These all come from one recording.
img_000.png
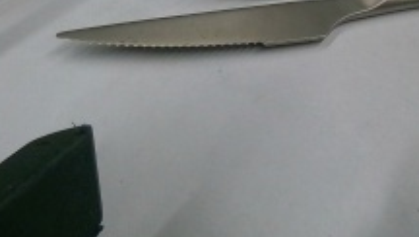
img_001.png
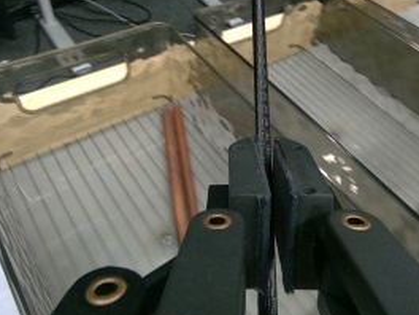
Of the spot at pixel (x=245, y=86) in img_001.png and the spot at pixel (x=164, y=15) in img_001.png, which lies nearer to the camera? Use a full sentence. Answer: When the spot at pixel (x=245, y=86) in img_001.png and the spot at pixel (x=164, y=15) in img_001.png are compared by distance to the camera, the closer is the spot at pixel (x=245, y=86) in img_001.png.
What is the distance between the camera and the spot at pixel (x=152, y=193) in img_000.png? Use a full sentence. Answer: The camera is separated from the spot at pixel (x=152, y=193) in img_000.png by 12.8 centimetres.
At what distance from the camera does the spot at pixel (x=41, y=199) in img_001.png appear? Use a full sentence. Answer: Measured from the camera, the spot at pixel (x=41, y=199) in img_001.png is 25.3 centimetres away.
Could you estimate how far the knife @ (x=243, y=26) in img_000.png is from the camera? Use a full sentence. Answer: The knife @ (x=243, y=26) in img_000.png appears at a camera distance of 16.3 centimetres.
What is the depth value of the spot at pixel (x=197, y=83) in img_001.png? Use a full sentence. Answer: The z-distance from the camera to the spot at pixel (x=197, y=83) in img_001.png is 27.0 centimetres.
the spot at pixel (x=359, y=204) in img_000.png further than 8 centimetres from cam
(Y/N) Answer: Y.
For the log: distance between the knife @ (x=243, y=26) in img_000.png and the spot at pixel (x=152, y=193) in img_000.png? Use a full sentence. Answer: The straight-line distance between the knife @ (x=243, y=26) in img_000.png and the spot at pixel (x=152, y=193) in img_000.png is 7.4 centimetres.
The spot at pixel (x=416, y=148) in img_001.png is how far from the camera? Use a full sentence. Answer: Measured from the camera, the spot at pixel (x=416, y=148) in img_001.png is 30.6 centimetres away.
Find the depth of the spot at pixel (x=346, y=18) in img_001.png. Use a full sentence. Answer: In camera coordinates, the spot at pixel (x=346, y=18) in img_001.png has a depth of 34.5 centimetres.
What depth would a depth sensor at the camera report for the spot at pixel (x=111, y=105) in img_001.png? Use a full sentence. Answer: The camera sees the spot at pixel (x=111, y=105) in img_001.png at a depth of 29.5 centimetres.
